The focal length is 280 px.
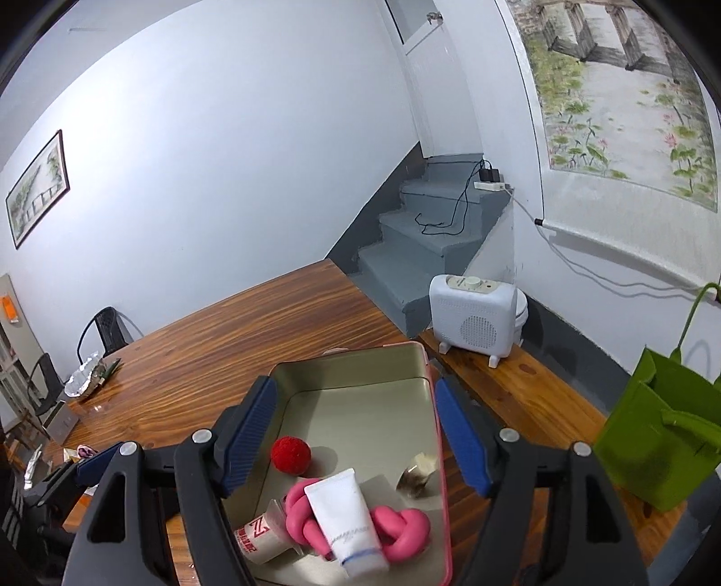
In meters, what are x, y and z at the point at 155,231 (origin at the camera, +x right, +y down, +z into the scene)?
(-1.427, -0.548, 1.559)

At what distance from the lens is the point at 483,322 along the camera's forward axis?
0.639 meters

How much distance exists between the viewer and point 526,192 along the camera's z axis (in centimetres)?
94.8

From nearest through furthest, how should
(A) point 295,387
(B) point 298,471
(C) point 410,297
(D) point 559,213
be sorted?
(B) point 298,471
(A) point 295,387
(D) point 559,213
(C) point 410,297

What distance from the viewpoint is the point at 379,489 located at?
0.207m

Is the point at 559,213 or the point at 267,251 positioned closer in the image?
the point at 559,213

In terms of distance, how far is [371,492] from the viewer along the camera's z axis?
20.6cm

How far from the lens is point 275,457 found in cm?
22.5

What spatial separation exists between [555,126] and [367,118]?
133.4 centimetres

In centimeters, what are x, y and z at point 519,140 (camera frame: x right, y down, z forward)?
(68.7, -69.8, 84.7)

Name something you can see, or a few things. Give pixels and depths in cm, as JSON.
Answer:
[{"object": "pink knot", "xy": [397, 525], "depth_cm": 14.2}, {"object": "white tube", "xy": [347, 523], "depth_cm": 14.5}]

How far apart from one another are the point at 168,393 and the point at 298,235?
157.7cm

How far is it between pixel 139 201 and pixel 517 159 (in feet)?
7.549

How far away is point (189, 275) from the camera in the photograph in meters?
1.761

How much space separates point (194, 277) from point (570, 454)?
213.8 centimetres

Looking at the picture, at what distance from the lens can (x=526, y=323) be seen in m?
1.256

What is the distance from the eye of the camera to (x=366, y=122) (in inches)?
62.84
